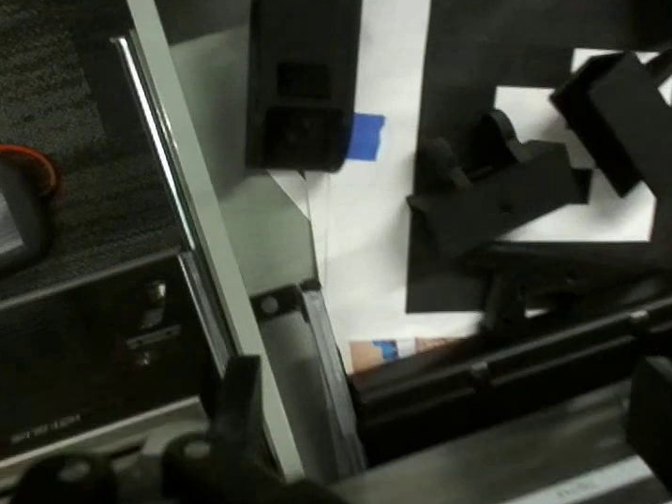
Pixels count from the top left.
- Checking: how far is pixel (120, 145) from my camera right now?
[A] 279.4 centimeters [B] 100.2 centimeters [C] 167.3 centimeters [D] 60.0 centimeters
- [B]
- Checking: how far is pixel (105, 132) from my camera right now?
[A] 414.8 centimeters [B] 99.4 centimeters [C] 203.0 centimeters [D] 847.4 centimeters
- [B]
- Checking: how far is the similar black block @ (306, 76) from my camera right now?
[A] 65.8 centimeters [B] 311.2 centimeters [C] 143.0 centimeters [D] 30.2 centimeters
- [D]
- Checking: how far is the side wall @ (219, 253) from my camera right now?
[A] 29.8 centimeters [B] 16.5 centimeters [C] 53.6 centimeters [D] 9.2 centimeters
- [A]
